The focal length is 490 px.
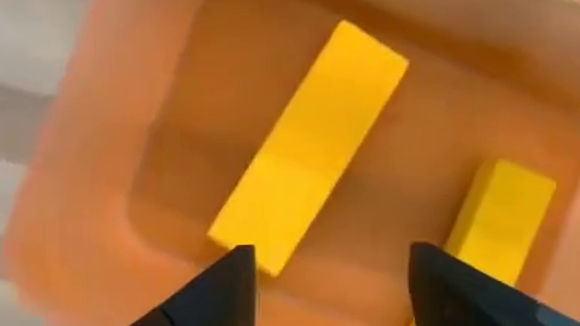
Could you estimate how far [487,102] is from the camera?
196 millimetres

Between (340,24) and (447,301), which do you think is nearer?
(447,301)

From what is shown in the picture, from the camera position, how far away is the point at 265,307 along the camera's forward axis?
0.19 meters

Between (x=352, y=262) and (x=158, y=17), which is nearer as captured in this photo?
(x=158, y=17)

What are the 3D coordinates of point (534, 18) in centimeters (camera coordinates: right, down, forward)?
(7.4, -4.3, 14.7)

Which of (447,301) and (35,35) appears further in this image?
(35,35)

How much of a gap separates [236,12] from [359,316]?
0.13 m

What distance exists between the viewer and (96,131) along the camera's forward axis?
0.15 m

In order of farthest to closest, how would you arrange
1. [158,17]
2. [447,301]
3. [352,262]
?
1. [352,262]
2. [158,17]
3. [447,301]

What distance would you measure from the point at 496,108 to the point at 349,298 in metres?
0.10

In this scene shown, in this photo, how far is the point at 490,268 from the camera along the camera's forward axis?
182mm

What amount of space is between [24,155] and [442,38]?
165 mm

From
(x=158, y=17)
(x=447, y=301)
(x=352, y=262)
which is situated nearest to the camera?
(x=447, y=301)

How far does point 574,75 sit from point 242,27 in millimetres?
122

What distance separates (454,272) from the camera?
0.287ft

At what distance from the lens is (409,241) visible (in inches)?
7.70

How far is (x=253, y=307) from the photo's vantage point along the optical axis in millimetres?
97

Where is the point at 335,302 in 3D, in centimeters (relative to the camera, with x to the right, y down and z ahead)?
(1.8, 5.6, 19.3)

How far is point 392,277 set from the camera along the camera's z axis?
195 mm

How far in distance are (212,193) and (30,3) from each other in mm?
100

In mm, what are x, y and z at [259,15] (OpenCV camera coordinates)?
(-12, -56, 189)

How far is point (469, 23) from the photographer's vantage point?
16.7 centimetres

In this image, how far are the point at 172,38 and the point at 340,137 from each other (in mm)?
72
